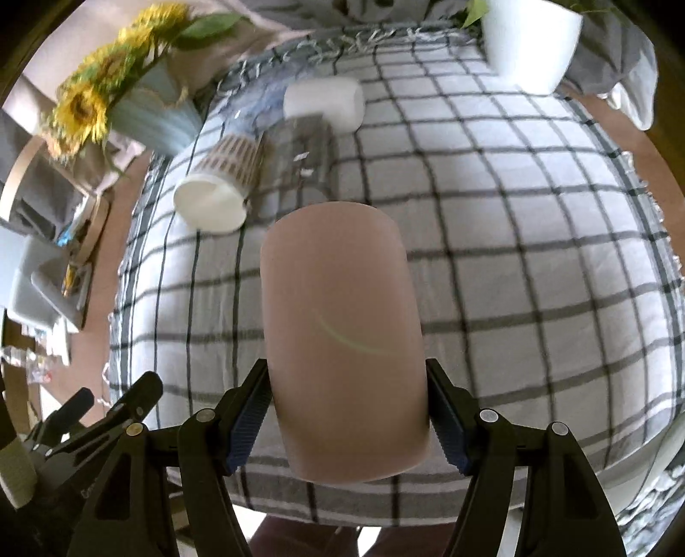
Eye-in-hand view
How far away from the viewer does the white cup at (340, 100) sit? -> 7.7 in
